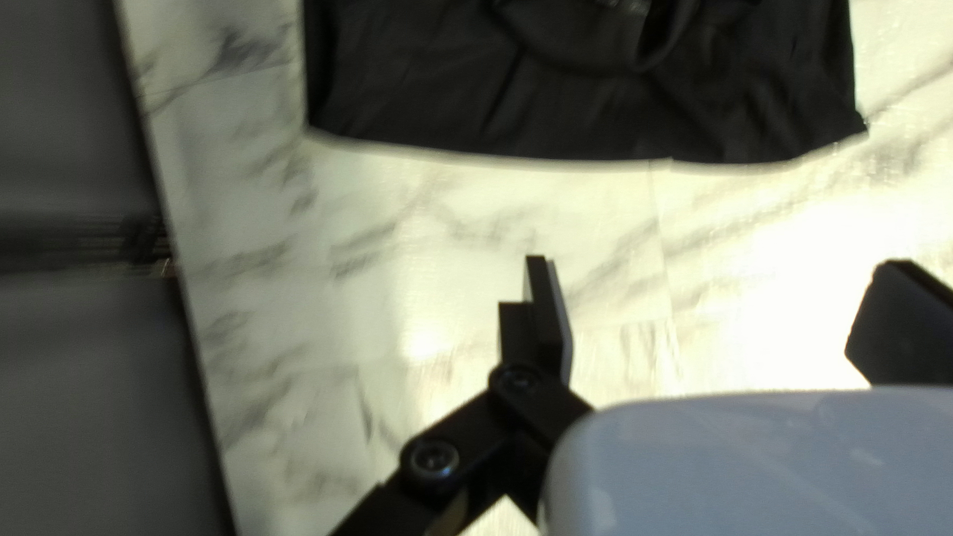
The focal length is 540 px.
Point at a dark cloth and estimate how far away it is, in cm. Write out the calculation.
Pixel: (696, 81)
Endpoints: (308, 81), (853, 81)
Span in the image = 853 - 308 = 545 px
Actual span: about 47.5 cm
Depth = focal length * actual span / span in the image = 540 * 47.5 / 545 = 47.1 cm
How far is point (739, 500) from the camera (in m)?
0.06
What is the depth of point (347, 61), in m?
0.50
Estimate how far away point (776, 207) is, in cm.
46.8
